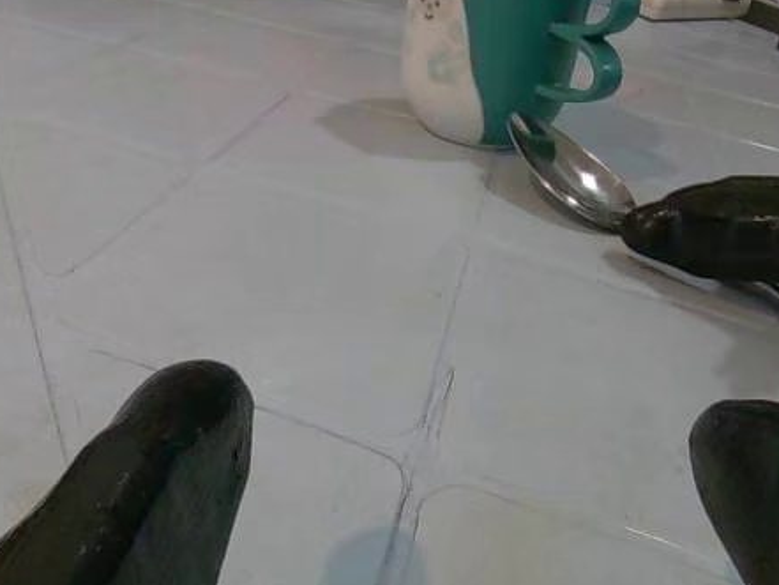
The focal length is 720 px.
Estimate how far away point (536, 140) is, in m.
0.283
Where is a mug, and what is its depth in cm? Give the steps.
Pixel: (479, 36)
Edges: (403, 47), (612, 47)
Size in pixels = 612 − 403 = 209 px
Real size ≈ 8.7 cm
Depth = focal length × real size / size in pixels = 720 × 8.7 / 209 = 30.0 cm
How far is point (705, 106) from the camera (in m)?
0.469
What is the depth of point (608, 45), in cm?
28.2
